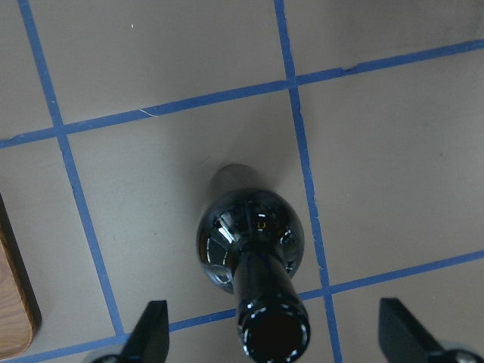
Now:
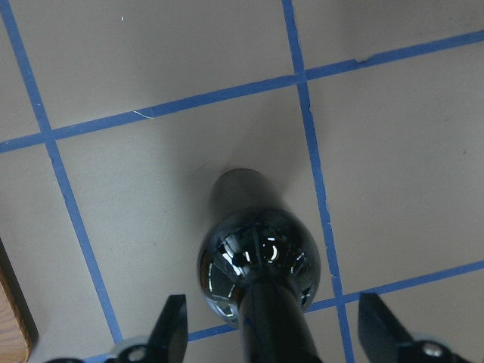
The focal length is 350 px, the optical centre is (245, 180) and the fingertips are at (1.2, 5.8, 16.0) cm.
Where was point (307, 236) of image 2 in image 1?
[294, 216]
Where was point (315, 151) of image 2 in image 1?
[305, 150]
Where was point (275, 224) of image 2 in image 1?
[266, 203]
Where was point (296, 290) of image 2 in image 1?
[282, 257]
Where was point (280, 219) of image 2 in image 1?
[271, 199]
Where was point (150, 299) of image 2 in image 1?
[149, 287]
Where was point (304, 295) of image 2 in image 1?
[288, 267]
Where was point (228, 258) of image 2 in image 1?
[223, 231]
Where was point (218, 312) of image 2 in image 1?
[217, 281]
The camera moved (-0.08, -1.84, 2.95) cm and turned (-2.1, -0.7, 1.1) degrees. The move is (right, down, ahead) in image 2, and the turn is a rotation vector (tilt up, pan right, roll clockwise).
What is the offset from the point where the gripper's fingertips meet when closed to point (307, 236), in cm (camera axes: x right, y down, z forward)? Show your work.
Match in image 1: (294, 216)
Lens distortion: small
Corrected for the turn = (294, 216) rotated by (2.1, 0.7, -1.1) degrees = (299, 202)
Disparity in y = 202 − 236 = -34 px
Pixels from centre = 202 − 180 = 22 px
Depth = (focal length × move down − pixels from centre × move ahead) / disparity = (350 × (-1.84) − 22 × 2.95) / (-34) = (-644 − 64.9) / (-34) = -708.9 / (-34) = 20.8 cm
Right of the camera = (x − centre x) × depth / focal length = (307 − 245) × 20.8 / 350 = 3.7 cm
Down from the camera = (y − centre y) × depth / focal length = (236 − 180) × 20.8 / 350 = 3.3 cm
Offset = (right, down, depth) − fingertips = (3.7, 3.3, 20.8) − (1.2, 5.8, 16.0) = (2.5, -2.5, 4.8) cm
If I closed now, would that point be between the fingertips? no
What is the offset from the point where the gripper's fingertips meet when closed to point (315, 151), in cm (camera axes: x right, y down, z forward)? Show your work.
Match in image 1: (305, 150)
Lens distortion: small
Corrected for the turn = (305, 150) rotated by (2.1, 0.7, -1.1) degrees = (309, 136)
Disparity in y = 136 − 151 = -15 px
Pixels from centre = 136 − 180 = -44 px
Depth = (focal length × move down − pixels from centre × move ahead) / disparity = (350 × (-1.84) − (-44) × 2.95) / (-15) = (-644 − (-129.8)) / (-15) = -514.2 / (-15) = 34.3 cm
Right of the camera = (x − centre x) × depth / focal length = (315 − 245) × 34.3 / 350 = 6.9 cm
Down from the camera = (y − centre y) × depth / focal length = (151 − 180) × 34.3 / 350 = -2.8 cm
Offset = (right, down, depth) − fingertips = (6.9, -2.8, 34.3) − (1.2, 5.8, 16.0) = (5.7, -8.6, 18.3) cm
If I closed now, would that point be between the fingertips? no
